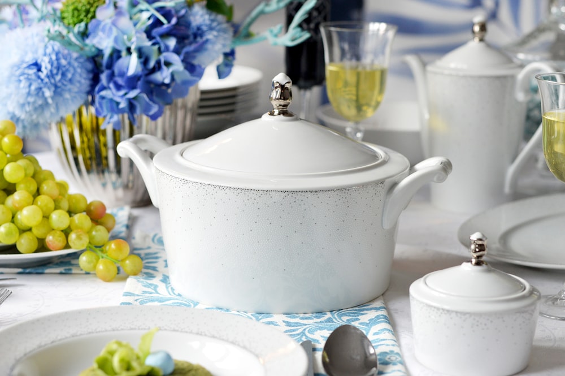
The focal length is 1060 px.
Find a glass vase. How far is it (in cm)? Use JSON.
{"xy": [103, 156], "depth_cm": 128.2}
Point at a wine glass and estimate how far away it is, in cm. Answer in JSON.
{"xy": [356, 68], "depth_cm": 130.5}
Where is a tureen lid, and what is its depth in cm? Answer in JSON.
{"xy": [282, 152], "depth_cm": 98.5}
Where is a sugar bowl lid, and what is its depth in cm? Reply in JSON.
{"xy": [474, 285], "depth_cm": 88.3}
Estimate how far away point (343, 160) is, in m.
0.993
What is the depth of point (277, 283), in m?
0.981
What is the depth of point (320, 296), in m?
0.993
